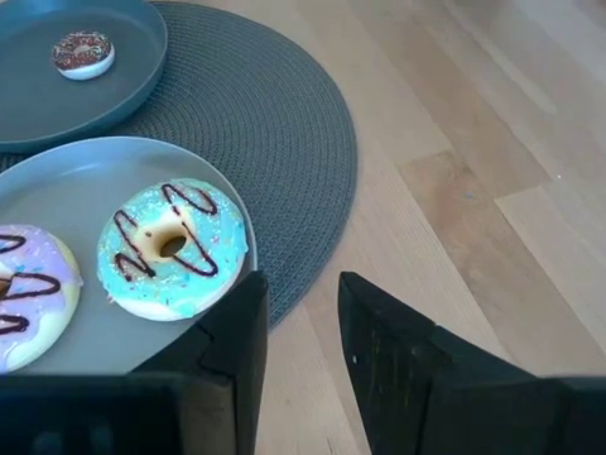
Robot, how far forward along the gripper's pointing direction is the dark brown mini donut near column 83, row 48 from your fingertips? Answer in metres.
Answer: 0.270 metres.
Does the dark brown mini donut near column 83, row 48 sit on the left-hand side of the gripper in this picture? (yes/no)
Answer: yes
